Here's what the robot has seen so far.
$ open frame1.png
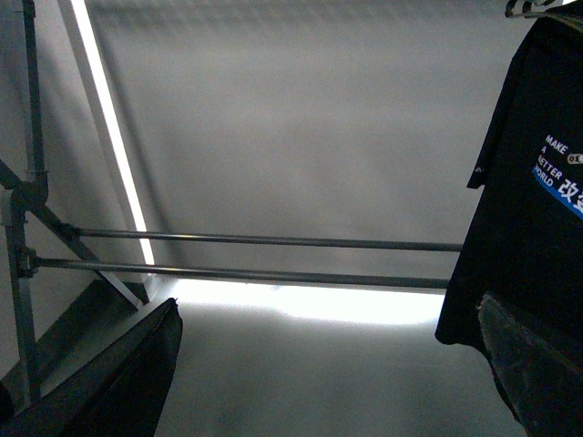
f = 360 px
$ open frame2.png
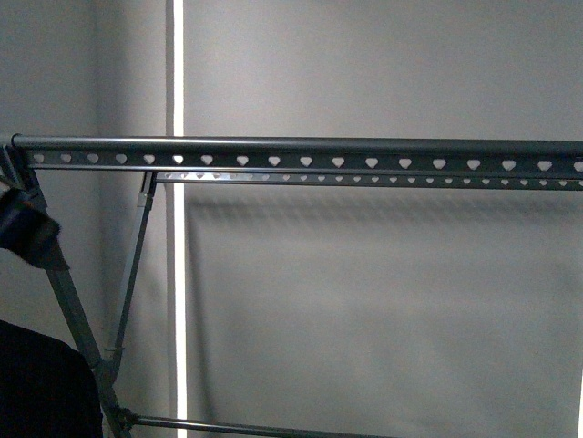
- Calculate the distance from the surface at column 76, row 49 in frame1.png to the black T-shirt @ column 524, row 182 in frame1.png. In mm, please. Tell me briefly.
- Straight line: 1319mm.
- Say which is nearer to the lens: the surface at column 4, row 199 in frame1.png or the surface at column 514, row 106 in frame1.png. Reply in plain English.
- The surface at column 514, row 106 in frame1.png, by the look of it.
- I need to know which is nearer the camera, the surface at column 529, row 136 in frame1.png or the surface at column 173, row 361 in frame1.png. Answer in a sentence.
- It's the surface at column 173, row 361 in frame1.png.
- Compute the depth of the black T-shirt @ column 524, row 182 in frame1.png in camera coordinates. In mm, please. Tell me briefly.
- 698mm or so.
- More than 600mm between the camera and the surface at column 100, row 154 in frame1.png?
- yes
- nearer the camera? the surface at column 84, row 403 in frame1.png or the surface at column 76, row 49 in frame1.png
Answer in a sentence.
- The surface at column 84, row 403 in frame1.png is the nearer one.
